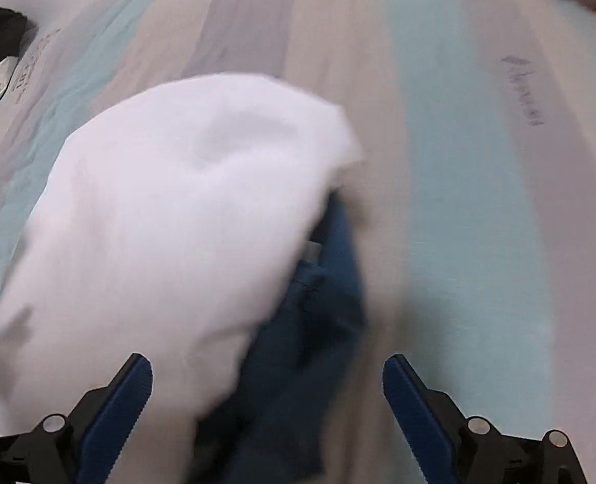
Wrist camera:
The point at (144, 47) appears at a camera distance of 40.9cm.
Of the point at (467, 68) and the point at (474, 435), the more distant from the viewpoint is the point at (467, 68).
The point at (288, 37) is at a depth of 37.5cm.
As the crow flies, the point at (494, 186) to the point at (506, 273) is 9.0cm.
